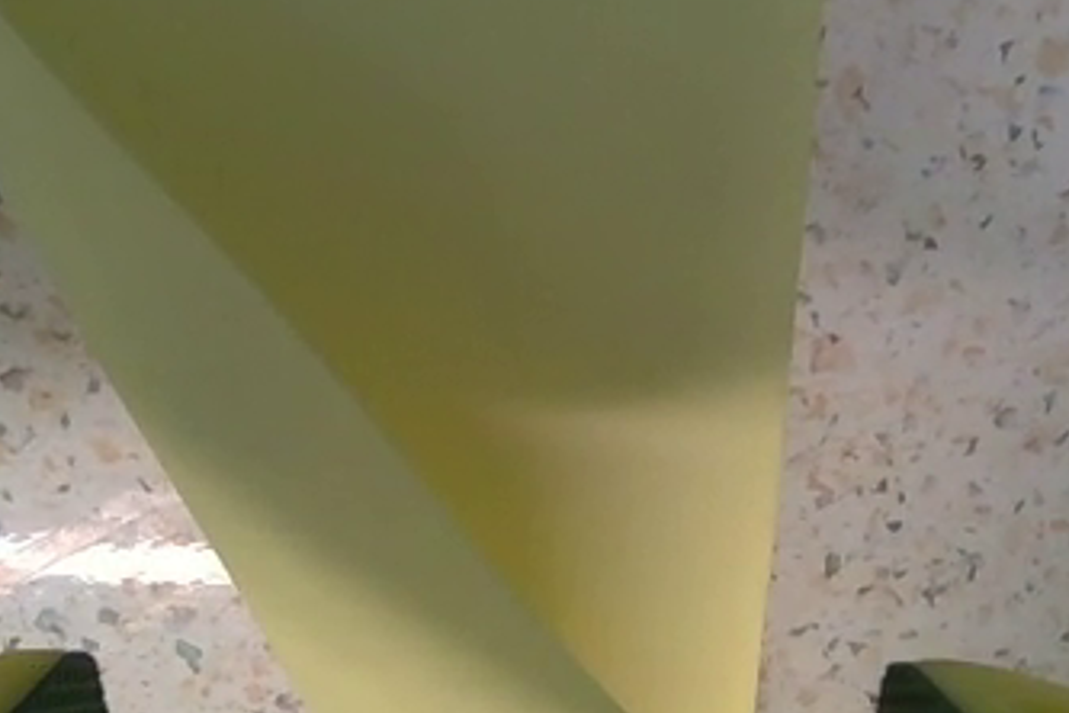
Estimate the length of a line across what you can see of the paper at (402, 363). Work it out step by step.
Actual size ≈ 6.4 cm
Endpoints: (180, 489), (809, 134)
Size in the image = √((809 − 180)² + (489 − 134)²) = 722 px
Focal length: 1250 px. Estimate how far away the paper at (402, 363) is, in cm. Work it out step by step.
Depth = focal length × actual size ÷ size in the image = 1250 × 6.4 ÷ 722 = 11.1 cm
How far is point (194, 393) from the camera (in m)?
0.103
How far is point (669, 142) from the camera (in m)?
0.112
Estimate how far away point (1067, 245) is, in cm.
14.4
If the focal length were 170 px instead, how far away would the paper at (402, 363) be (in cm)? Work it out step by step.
Depth = focal length × actual size ÷ size in the image = 170 × 6.4 ÷ 722 = 1.5 cm
